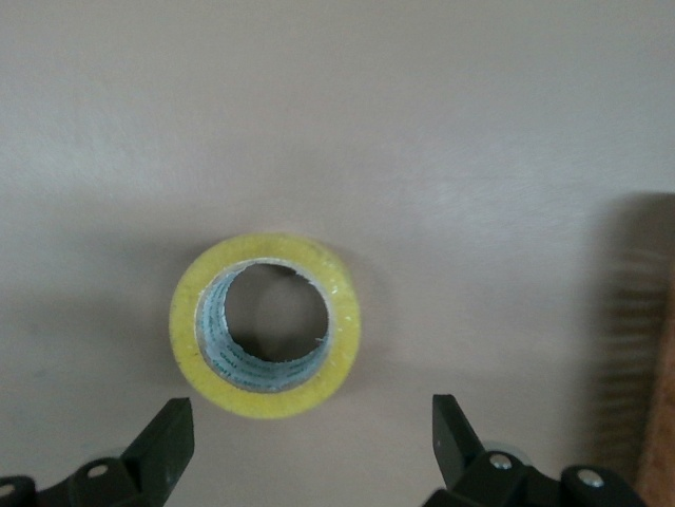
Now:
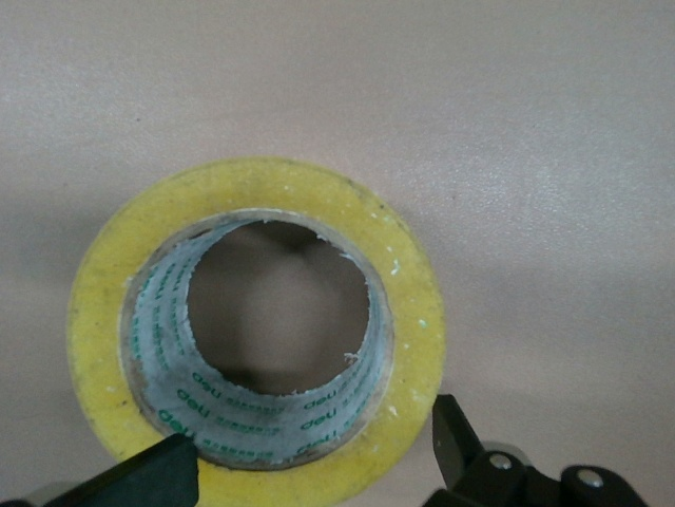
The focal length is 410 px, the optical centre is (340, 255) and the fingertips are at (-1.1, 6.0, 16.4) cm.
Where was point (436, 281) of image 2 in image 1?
[356, 297]
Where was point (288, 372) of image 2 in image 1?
[279, 339]
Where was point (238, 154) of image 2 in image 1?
[252, 221]
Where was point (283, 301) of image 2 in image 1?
[278, 303]
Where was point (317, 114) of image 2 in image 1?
[296, 197]
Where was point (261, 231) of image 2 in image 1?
[265, 264]
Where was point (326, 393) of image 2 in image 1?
[303, 360]
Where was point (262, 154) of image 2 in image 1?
[268, 227]
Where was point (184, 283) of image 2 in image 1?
[223, 294]
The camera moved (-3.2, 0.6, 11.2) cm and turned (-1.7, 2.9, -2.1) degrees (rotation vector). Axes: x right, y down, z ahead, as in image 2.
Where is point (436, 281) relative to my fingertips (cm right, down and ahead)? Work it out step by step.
Match in image 1: (356, 297)
Lens distortion: small
Without the rotation = (356, 297) rotated by (1.7, -2.9, 2.1) degrees = (334, 285)
Shift in x = 334 - 436 = -102 px
Pixels from centre = 334 - 340 = -6 px
Depth = (focal length · move right - pixels from centre · move ahead) / shift = (410 · (-3.2) - (-6) · 11.2) / (-102) = (-1312 - (-67.2)) / (-102) = -1244.8 / (-102) = 12.2 cm
Right of the camera = (x - centre x) · depth / focal length = (436 - 340) · 12.2 / 410 = 2.9 cm
Down from the camera = (y - centre y) · depth / focal length = (281 - 255) · 12.2 / 410 = 0.8 cm
Offset = (right, down, depth) - fingertips = (2.9, 0.8, 12.2) - (-1.1, 6.0, 16.4) = (4.0, -5.2, -4.2) cm
Is that point where the fingertips would close? no
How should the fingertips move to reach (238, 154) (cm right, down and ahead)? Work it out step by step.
Match in image 1: (252, 221)
Lens distortion: small
Without the rotation = (252, 221) rotated by (1.7, -2.9, 2.1) degrees = (231, 205)
Shift in y = 205 - 154 = 51 px
Pixels from centre = 205 - 255 = -50 px
Depth = (focal length · move down - pixels from centre · move ahead) / shift = (410 · 0.6 - (-50) · 11.2) / 51 = (246 - (-560)) / 51 = 806 / 51 = 15.8 cm
Right of the camera = (x - centre x) · depth / focal length = (238 - 340) · 15.8 / 410 = -3.9 cm
Down from the camera = (y - centre y) · depth / focal length = (154 - 255) · 15.8 / 410 = -3.9 cm
Offset = (right, down, depth) - fingertips = (-3.9, -3.9, 15.8) - (-1.1, 6.0, 16.4) = (-2.8, -9.9, -0.6) cm
Is that point where the fingertips would close? no
